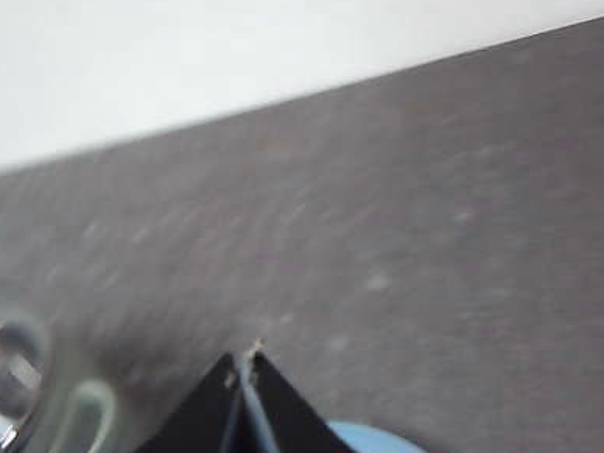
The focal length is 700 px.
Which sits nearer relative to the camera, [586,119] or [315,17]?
[586,119]

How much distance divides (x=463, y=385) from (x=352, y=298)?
0.389 ft

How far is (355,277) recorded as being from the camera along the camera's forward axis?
544mm

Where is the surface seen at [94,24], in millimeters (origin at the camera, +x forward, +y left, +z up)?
(829, 249, 243)

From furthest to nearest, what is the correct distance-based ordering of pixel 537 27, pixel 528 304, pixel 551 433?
pixel 537 27 > pixel 528 304 > pixel 551 433

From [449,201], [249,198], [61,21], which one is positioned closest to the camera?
[449,201]

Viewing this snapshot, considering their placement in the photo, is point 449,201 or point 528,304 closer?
point 528,304

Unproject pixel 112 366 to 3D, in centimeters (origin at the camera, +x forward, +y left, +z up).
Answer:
(56.5, 15.5, -11.5)

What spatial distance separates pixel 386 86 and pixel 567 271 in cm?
35.0

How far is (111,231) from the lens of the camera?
739mm

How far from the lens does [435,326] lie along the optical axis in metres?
0.480

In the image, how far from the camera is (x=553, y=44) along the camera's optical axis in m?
0.704

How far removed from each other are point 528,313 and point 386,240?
137 mm

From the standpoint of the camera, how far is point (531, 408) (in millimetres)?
408

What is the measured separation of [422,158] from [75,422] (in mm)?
392

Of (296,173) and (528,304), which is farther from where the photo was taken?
(296,173)

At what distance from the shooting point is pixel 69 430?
35.8cm

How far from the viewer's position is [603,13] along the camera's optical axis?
717 mm

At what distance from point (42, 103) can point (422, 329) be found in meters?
0.655

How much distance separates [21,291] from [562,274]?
520mm

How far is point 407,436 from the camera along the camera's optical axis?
421 millimetres

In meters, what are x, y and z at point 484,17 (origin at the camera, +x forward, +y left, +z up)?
(0.742, -0.186, 0.213)

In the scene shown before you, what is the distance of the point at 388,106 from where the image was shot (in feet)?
2.393
